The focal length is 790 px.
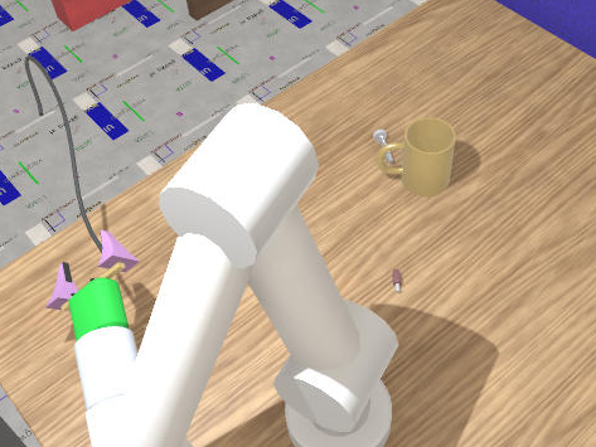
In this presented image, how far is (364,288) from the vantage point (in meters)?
1.005

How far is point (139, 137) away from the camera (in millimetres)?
2444

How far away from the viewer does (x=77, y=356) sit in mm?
836

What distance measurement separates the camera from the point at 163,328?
2.207ft

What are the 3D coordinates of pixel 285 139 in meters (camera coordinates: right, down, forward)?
(-0.010, -0.065, 0.615)

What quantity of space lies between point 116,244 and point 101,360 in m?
0.133

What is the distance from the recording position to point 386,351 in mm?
780

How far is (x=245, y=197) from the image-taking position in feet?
1.913

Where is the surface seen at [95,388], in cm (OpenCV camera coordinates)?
(-20.6, 16.7, 80.5)

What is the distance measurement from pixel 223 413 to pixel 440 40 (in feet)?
2.315

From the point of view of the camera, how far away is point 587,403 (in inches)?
35.33

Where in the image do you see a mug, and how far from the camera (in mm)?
[421, 165], 1041 mm

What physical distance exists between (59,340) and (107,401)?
0.221 m

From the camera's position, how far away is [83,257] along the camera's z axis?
3.477 feet
